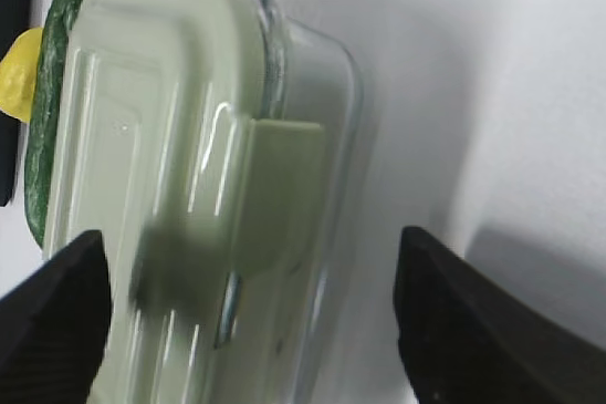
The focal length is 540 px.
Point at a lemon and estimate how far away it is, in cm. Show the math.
Location: (14, 74)
Endpoints: (8, 114), (19, 35)
Size in pixels = √((19 − 8)² + (114 − 35)²) = 80 px
Actual size ≈ 4.8 cm
Distance from the camera = focal length × actual size ÷ size in pixels = 540 × 4.8 ÷ 80 = 32.4 cm
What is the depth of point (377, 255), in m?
0.15
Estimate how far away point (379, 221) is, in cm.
15.1
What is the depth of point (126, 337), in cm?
13.7
